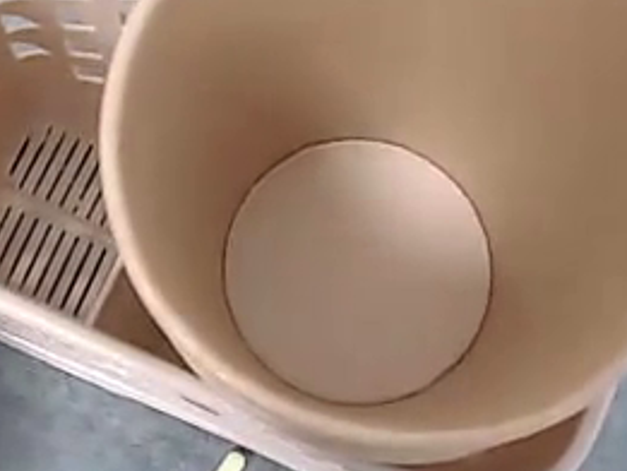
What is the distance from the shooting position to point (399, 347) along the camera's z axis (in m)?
0.20

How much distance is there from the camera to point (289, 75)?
18.0cm

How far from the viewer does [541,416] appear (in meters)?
0.12

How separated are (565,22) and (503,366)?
2.06 inches

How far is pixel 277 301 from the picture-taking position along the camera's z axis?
199mm

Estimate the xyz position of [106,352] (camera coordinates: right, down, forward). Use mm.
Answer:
(-28, 16, 149)

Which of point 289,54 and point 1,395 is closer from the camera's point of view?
point 289,54

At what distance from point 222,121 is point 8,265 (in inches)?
5.63

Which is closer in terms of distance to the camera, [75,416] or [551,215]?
[551,215]

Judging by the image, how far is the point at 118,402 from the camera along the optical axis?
302 mm

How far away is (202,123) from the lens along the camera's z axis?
167 millimetres

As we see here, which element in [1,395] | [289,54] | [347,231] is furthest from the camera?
[1,395]

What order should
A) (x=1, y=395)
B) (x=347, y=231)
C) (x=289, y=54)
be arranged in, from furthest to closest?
1. (x=1, y=395)
2. (x=347, y=231)
3. (x=289, y=54)

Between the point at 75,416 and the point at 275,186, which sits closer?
the point at 275,186

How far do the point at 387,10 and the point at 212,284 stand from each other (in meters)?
0.05

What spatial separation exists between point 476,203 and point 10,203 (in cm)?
14.8

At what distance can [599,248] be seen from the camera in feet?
0.51

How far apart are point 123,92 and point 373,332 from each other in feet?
0.27

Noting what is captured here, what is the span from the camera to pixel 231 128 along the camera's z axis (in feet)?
0.59

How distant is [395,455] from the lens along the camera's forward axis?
0.14m

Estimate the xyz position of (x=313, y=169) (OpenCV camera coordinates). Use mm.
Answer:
(0, -12, 208)

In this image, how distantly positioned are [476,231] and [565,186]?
0.04m

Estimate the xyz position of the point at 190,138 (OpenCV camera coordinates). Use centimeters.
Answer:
(-1.8, -1.4, 16.4)
